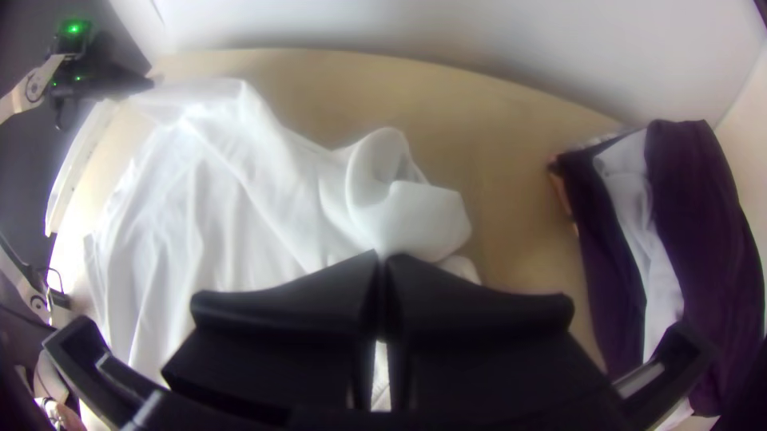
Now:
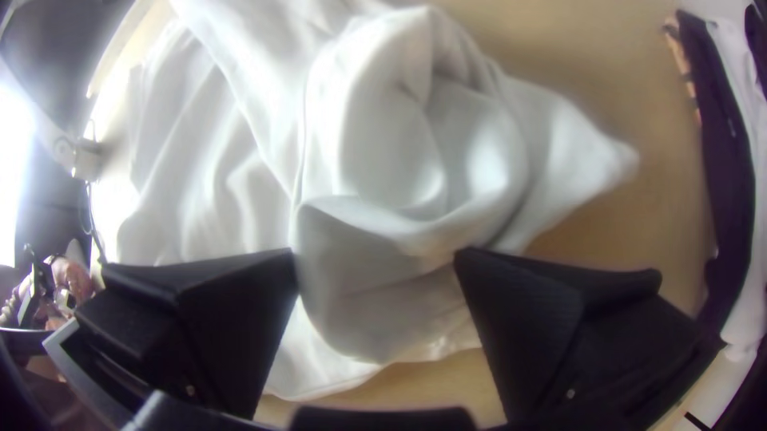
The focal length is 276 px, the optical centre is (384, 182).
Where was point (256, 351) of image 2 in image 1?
on the gripper
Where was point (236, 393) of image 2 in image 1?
on the gripper
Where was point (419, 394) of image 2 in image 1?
out of view
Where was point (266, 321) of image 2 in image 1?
on the gripper
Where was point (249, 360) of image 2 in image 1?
on the gripper
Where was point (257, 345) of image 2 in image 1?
on the gripper
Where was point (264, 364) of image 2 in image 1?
on the gripper
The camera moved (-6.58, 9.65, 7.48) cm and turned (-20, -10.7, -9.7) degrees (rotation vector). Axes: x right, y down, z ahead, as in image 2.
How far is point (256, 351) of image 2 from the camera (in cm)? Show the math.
Same point in image 1: it moves with the camera, so can't triangulate
Depth: about 6.8 cm
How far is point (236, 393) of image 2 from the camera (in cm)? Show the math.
Same point in image 1: it moves with the camera, so can't triangulate
Depth: about 5.3 cm
